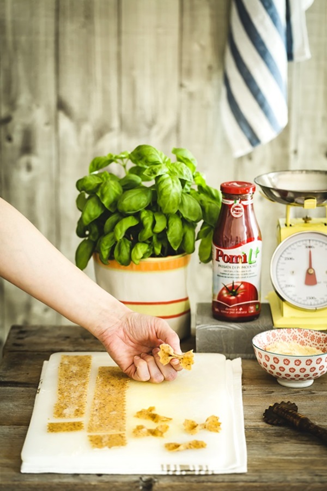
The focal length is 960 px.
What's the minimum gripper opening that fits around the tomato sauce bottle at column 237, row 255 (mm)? 84mm
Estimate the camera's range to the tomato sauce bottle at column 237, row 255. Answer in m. 1.664m
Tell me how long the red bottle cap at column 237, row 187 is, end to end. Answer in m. 0.061m
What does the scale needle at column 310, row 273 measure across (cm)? 1.6cm
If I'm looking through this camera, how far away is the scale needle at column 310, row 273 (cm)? 167.8cm
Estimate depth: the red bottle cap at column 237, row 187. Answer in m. 1.660m
